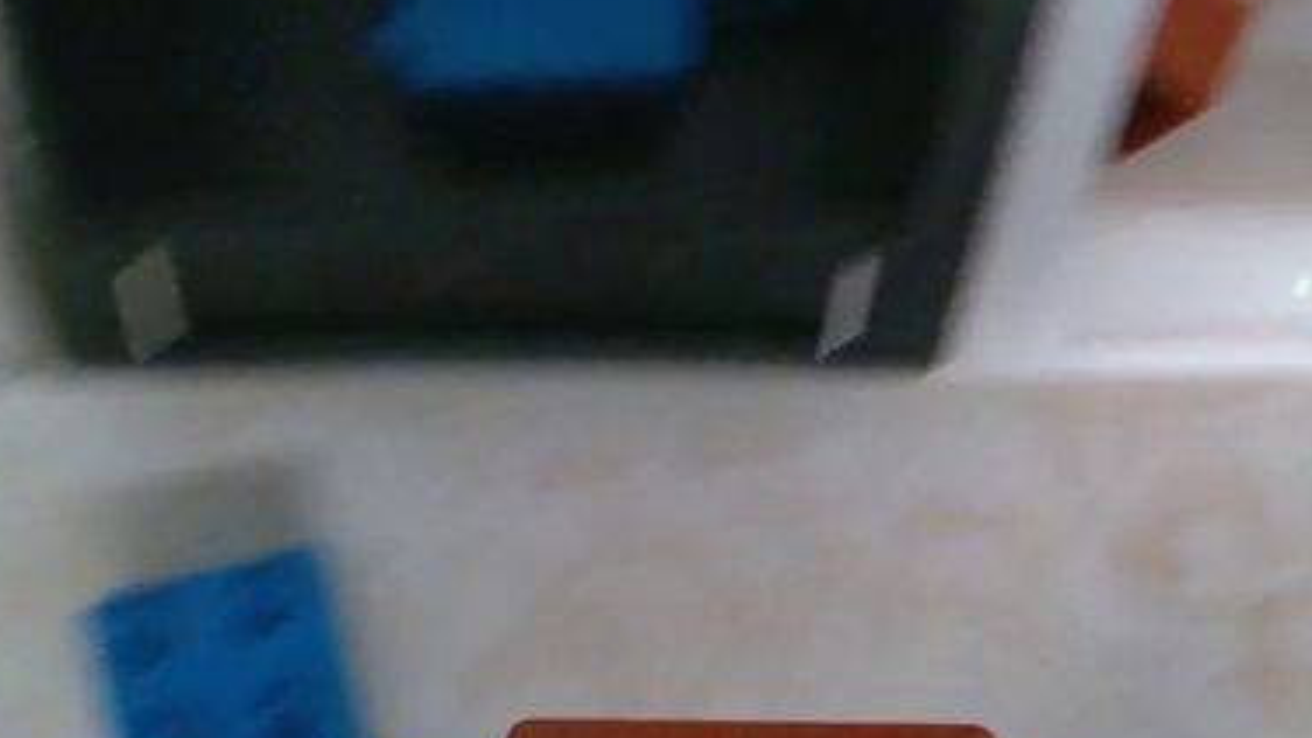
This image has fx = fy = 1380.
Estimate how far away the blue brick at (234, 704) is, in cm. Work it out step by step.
Actual size ≈ 3.1 cm
Endpoints: (120, 733), (344, 677)
Size in pixels = sqrt((344 - 120)^2 + (733 - 677)^2) = 231 px
Distance from the camera = focal length * actual size / size in pixels = 1380 * 3.1 / 231 = 18.5 cm
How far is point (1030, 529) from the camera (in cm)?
22.6
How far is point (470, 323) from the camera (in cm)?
18.4
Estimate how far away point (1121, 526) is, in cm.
22.8
